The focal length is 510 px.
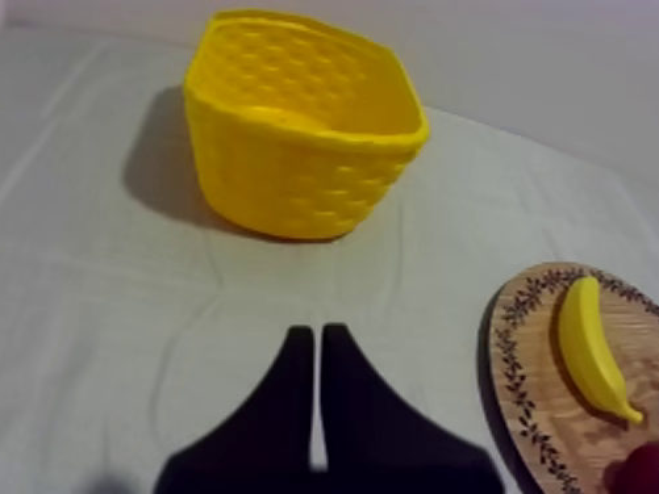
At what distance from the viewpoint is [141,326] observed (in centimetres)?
32.5

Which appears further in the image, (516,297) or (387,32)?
(387,32)

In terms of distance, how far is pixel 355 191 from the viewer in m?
0.389

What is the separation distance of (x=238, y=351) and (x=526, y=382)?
0.222m

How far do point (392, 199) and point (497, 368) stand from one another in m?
0.223

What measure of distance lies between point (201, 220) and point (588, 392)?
0.359m

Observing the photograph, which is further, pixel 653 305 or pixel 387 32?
pixel 387 32

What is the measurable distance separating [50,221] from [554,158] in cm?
71.2

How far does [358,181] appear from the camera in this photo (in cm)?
38.0

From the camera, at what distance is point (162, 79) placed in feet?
1.948

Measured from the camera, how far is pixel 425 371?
1.200ft

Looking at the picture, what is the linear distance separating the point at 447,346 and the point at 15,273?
33.7cm

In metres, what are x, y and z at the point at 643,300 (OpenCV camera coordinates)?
(0.363, 0.060, 0.503)

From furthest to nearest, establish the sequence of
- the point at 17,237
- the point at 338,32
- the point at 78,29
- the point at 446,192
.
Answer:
the point at 78,29 > the point at 446,192 > the point at 338,32 > the point at 17,237

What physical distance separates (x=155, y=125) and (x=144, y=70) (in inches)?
5.53

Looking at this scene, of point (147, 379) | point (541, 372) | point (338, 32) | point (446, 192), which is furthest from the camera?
point (446, 192)

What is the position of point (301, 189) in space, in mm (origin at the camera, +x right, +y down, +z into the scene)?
(-20, -42, 375)

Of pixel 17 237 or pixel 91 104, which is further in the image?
pixel 91 104

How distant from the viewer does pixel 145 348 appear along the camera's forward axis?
0.313m

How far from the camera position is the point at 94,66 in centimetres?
57.9

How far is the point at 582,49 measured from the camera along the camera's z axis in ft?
2.184

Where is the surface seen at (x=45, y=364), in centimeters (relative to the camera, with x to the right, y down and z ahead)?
(-17.9, 7.5, 27.9)

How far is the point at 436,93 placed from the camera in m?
0.727
